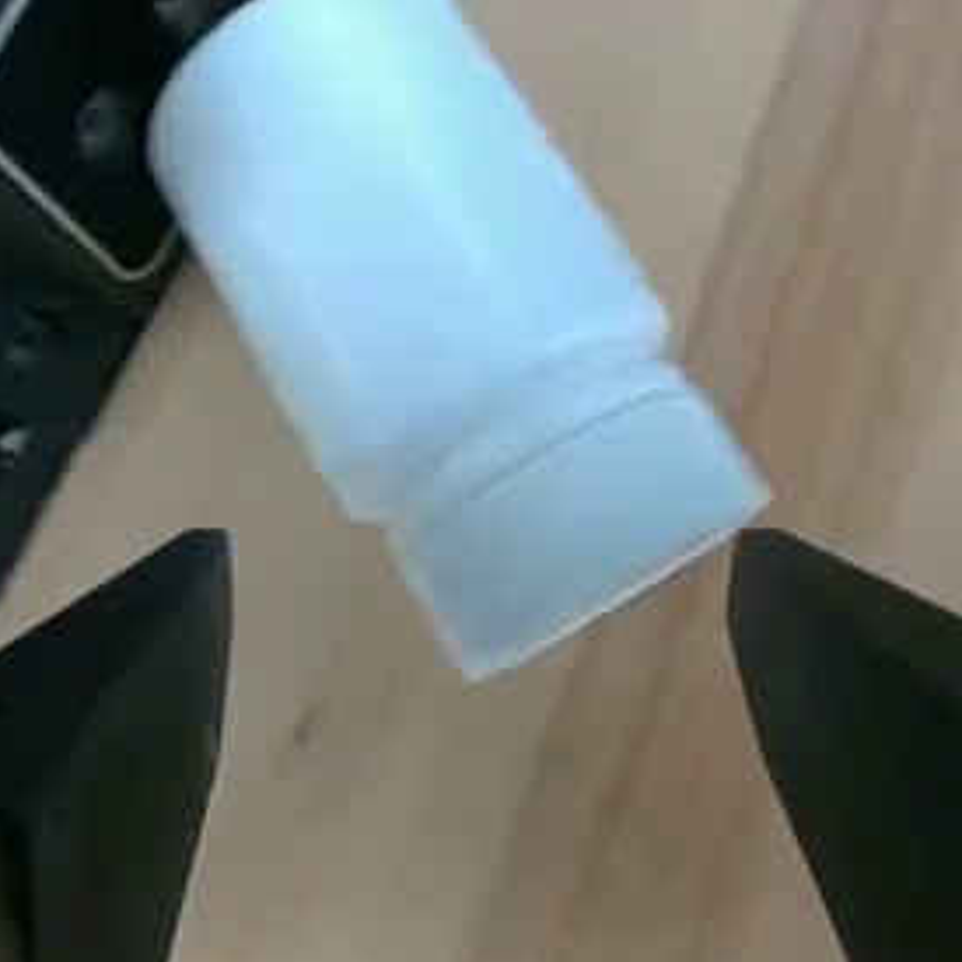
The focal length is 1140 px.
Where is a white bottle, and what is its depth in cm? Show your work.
Location: (432, 285)
Opposite edges: (280, 397), (595, 208)
Size in the image = sqrt((595 - 280)^2 + (397 - 208)^2) = 367 px
Physical size ≈ 3.9 cm
Depth = focal length * physical size / size in the image = 1140 * 3.9 / 367 = 12.1 cm
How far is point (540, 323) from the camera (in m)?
0.11
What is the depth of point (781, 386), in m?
0.14
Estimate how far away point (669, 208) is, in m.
0.15
